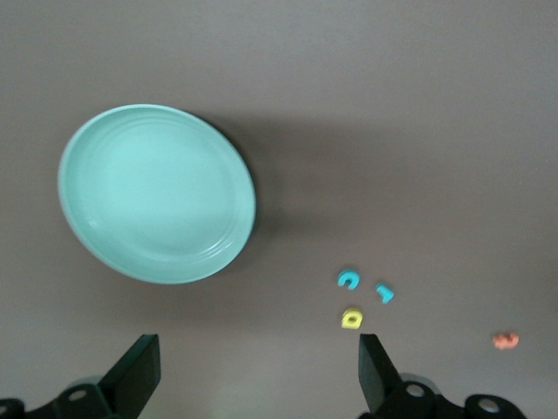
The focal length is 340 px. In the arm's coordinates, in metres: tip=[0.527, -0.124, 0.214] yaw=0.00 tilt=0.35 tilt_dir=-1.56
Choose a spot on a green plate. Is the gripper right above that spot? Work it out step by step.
Green plate: pixel (158, 193)
Going straight down, the gripper lands at: (270, 182)
Gap right in the image ≈ -0.123 m
Gap up in the image ≈ -0.008 m
Image right, in the arm's axes = (cos(yaw), sin(yaw)) = (cos(0.00), sin(0.00)) = (1.000, 0.000)
Image up, in the arm's axes = (-sin(yaw), cos(yaw)) = (0.000, 1.000)
Move = gap right · image right + gap up · image up = -0.123 · (1.000, 0.000) + (-0.008) · (0.000, 1.000) = (-0.123, -0.008) m
Target = tip + move = (0.527, -0.124) + (-0.123, -0.008) = (0.404, -0.132) m
Distance to move = √((-0.123)² + (-0.008)²) = 0.123 m
Lined up (within 0.02 m)? 0.123 ≥ 0.02, so no
